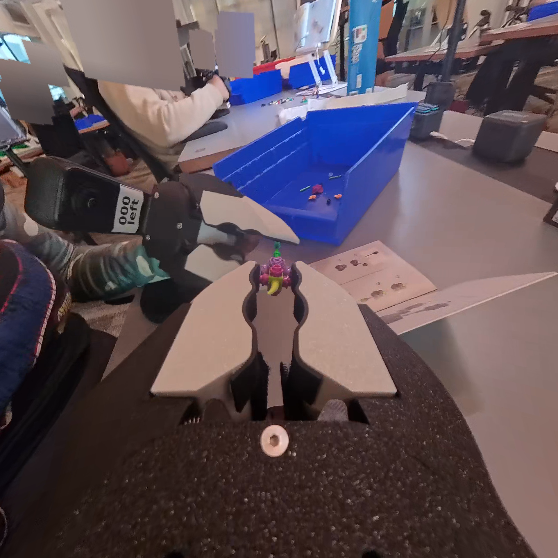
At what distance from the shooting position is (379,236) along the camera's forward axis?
320mm

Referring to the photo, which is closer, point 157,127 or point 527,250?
point 527,250

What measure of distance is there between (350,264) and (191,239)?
18.5cm

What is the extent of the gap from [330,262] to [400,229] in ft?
0.373

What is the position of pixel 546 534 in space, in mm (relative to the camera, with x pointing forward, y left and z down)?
(122, -139, 133)

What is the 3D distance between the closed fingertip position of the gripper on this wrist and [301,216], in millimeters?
173

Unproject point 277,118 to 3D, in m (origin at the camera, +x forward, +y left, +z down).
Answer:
(0.839, 0.006, -0.576)

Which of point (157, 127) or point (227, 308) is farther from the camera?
point (157, 127)

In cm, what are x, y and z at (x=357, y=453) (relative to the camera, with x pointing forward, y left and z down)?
(4.8, -1.6, 3.6)

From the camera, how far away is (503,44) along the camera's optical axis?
4.759 ft

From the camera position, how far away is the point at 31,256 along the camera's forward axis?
23.6 cm

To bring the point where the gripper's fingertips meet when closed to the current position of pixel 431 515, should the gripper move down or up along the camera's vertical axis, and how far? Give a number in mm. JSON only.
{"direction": "down", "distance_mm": 49}

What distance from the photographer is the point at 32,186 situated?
0.461 feet

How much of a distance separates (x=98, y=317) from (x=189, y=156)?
1.213m

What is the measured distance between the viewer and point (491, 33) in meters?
1.471

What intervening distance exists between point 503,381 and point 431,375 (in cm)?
16.7

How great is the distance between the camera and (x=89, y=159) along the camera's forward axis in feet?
7.239

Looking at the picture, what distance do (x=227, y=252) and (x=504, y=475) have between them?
0.809 ft

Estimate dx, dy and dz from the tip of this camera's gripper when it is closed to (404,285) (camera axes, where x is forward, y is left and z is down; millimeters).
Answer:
(107, -137, 15)

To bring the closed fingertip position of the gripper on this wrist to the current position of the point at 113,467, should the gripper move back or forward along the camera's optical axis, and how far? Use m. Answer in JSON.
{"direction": "back", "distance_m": 0.096}

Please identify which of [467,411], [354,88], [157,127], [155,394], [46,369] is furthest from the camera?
[157,127]

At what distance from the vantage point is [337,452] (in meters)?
0.048

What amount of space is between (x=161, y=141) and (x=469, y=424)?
106.2 centimetres

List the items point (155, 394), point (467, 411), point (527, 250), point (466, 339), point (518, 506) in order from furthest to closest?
point (527, 250) → point (466, 339) → point (467, 411) → point (518, 506) → point (155, 394)

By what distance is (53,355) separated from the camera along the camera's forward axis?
24.5cm

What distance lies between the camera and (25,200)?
0.143 m

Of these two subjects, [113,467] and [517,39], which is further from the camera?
[517,39]
